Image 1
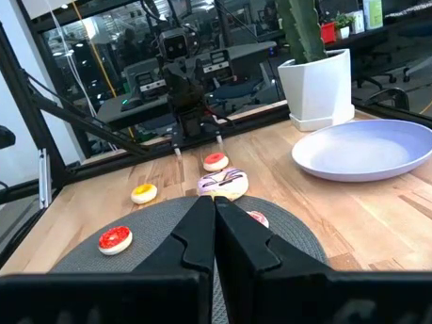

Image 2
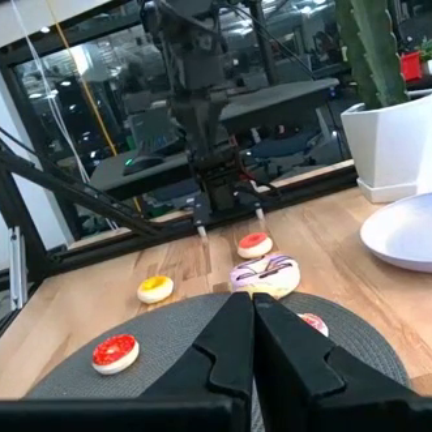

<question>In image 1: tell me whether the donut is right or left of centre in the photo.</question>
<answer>left</answer>
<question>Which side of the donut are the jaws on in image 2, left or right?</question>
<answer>right</answer>
